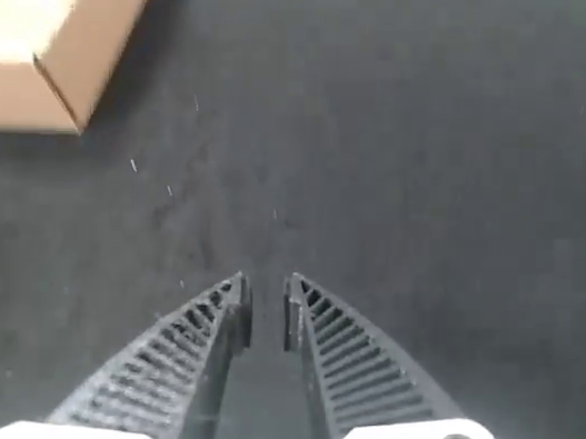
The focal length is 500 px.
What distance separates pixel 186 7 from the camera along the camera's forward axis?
27.5cm

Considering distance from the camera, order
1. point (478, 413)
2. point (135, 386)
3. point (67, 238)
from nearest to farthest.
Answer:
point (135, 386) < point (478, 413) < point (67, 238)

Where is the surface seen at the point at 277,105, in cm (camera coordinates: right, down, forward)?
(-0.7, -5.4, 23.5)

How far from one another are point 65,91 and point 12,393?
0.13m

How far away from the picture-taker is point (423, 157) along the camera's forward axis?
0.702 ft

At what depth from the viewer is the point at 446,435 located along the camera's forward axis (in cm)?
8.0

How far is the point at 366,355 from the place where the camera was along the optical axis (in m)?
0.10

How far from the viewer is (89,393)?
0.292ft

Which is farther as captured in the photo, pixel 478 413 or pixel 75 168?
pixel 75 168

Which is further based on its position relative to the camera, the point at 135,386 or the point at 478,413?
the point at 478,413

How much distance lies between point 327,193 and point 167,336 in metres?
0.12

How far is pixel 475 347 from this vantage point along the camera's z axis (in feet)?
0.60

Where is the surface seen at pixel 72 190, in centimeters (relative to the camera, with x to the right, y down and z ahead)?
(-10.1, -1.3, 22.8)

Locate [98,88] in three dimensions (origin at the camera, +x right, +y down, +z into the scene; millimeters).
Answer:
(-100, -67, 255)

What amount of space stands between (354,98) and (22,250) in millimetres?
161

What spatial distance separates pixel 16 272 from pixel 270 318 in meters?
0.11

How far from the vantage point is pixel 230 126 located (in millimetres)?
233

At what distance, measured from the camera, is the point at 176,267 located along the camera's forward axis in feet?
0.68

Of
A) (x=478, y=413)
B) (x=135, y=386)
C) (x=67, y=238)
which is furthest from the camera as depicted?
(x=67, y=238)

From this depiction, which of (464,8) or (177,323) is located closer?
(177,323)

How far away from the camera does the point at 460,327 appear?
0.613ft

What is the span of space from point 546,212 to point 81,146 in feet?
0.68

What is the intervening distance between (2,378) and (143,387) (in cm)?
13.7
